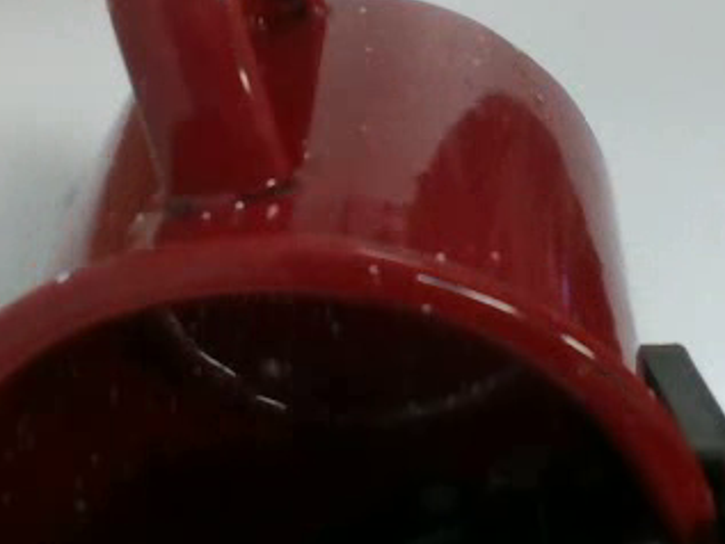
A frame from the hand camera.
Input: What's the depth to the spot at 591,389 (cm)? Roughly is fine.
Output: 13
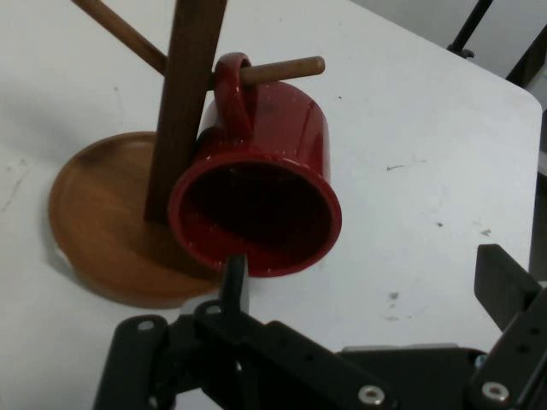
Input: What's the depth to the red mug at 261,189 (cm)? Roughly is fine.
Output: 37
